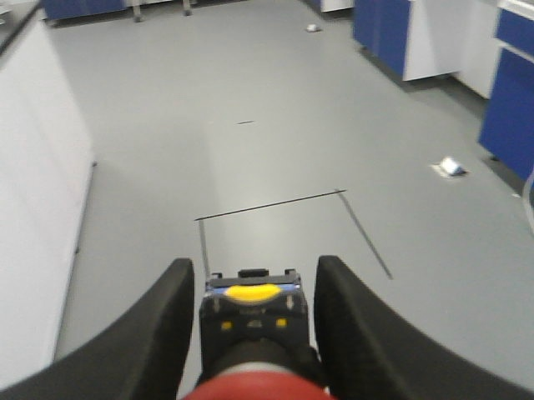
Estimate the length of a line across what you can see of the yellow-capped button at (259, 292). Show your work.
Real span ~ 1.5 cm
Opposite edges: (225, 294), (279, 291)
Span in the image = sqrt((279 - 225)**2 + (294 - 291)**2) = 54 px
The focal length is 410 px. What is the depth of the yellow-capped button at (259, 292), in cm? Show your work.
Depth = focal length * real span / span in the image = 410 * 1.5 / 54 = 11.4 cm
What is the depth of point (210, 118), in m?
2.37
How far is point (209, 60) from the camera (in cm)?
307.2
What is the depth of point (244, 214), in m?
1.68
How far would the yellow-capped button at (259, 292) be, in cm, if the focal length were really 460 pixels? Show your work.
Depth = focal length * real span / span in the image = 460 * 1.5 / 54 = 12.8 cm
